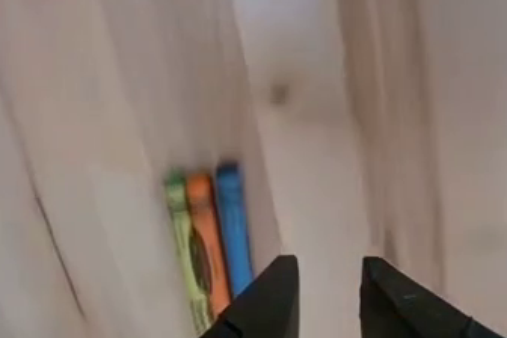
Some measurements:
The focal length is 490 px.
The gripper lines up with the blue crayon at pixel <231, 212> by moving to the left.
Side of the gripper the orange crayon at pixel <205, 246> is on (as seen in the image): left
